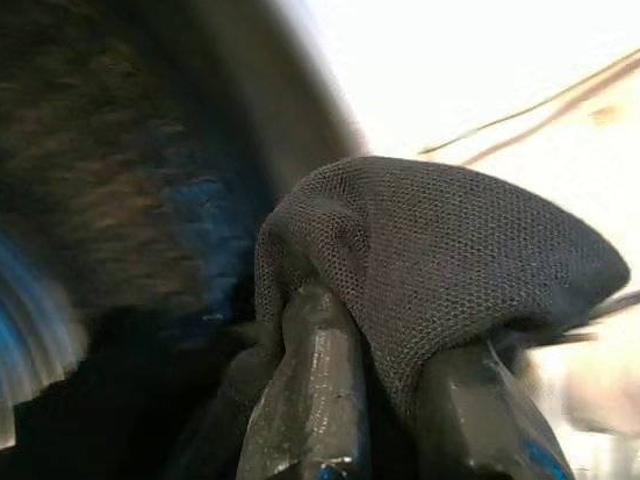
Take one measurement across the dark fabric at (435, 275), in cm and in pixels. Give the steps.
Actual size ≈ 3.9 cm
Edges: (386, 388), (479, 174)
Size in the image = √((479 - 386)² + (388 - 174)²) = 233 px
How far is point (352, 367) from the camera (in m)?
0.067
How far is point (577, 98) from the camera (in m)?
0.375
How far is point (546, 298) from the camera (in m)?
0.070
